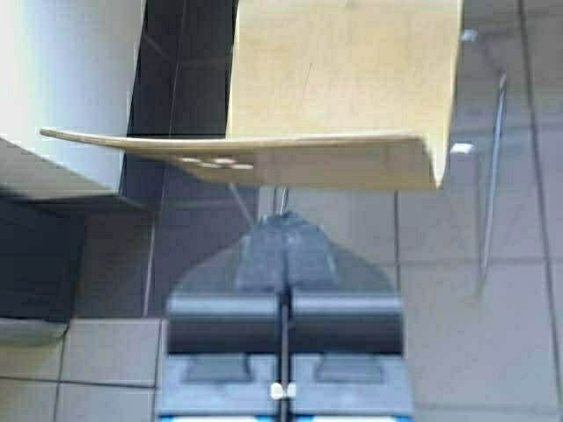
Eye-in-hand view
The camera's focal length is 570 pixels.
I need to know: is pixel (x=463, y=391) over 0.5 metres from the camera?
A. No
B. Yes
B. Yes

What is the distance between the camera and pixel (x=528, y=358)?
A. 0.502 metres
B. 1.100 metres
B. 1.100 metres

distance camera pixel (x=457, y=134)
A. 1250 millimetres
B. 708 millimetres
A. 1250 millimetres

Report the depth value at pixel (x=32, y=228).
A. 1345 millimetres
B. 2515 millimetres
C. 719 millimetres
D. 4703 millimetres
A. 1345 millimetres

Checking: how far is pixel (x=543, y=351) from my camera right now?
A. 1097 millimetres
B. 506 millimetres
A. 1097 millimetres

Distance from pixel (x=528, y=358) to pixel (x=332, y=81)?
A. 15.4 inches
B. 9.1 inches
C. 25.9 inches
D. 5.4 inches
C. 25.9 inches

